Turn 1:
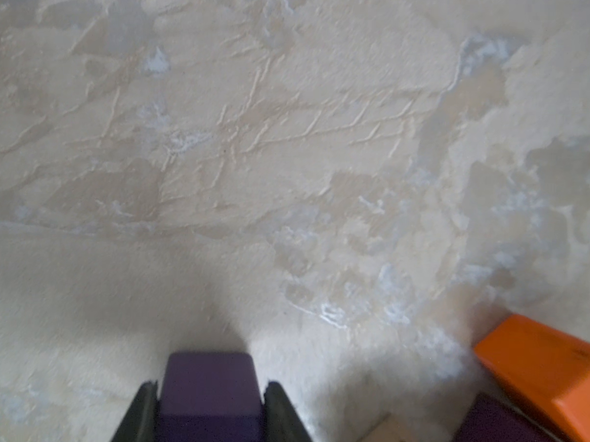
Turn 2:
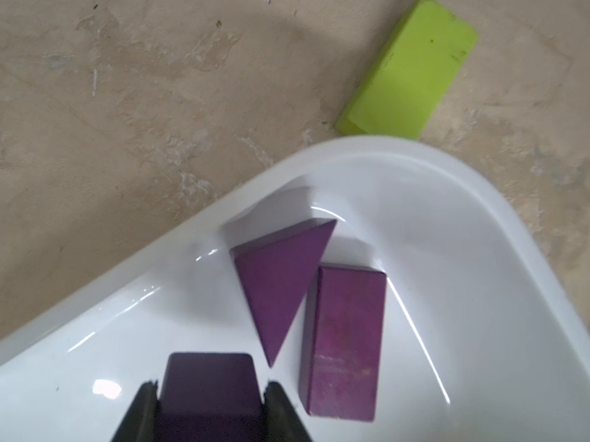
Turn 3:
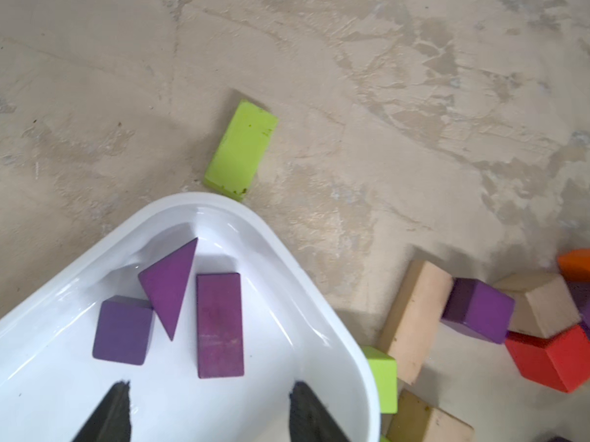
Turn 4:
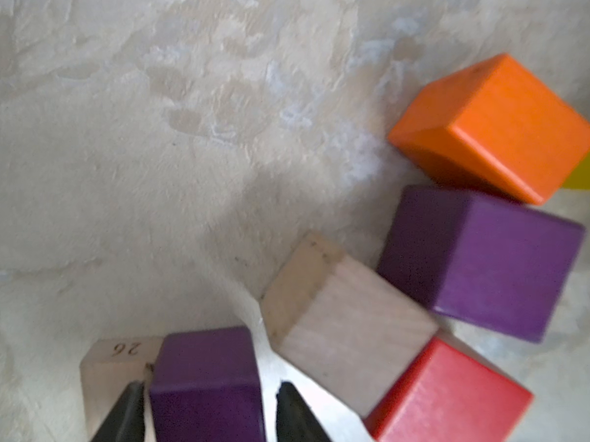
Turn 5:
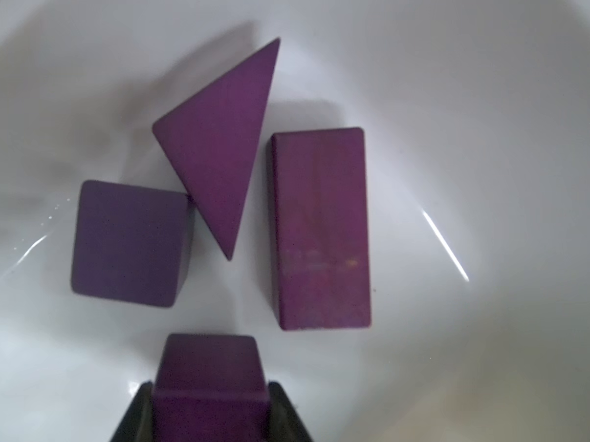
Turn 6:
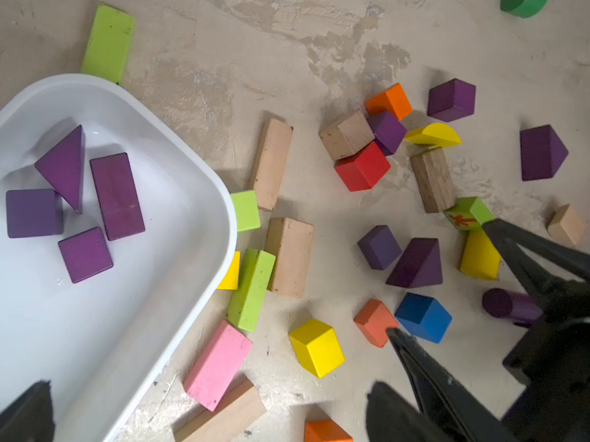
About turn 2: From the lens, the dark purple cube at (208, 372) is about 0.089 metres away.
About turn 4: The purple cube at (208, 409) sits 0.080 metres from the camera.
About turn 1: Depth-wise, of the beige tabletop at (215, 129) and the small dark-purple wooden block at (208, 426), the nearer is the small dark-purple wooden block.
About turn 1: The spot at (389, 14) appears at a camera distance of 0.113 metres.
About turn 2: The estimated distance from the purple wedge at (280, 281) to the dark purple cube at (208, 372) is 0.043 metres.
